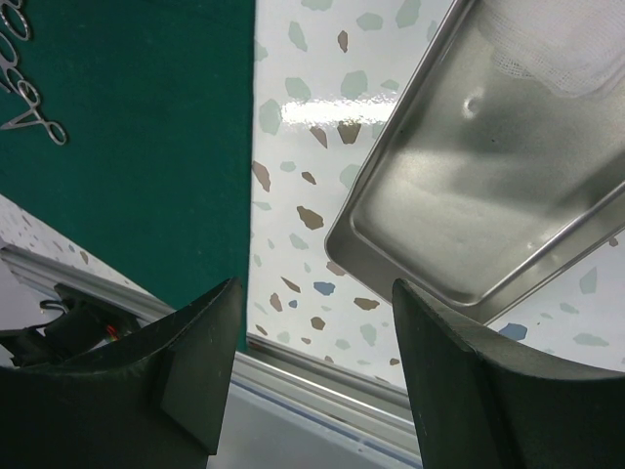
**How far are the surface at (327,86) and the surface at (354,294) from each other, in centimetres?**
13.5

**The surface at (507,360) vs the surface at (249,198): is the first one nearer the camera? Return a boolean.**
true

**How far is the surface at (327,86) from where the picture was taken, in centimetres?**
18.6

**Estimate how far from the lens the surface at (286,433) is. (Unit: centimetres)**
45.2

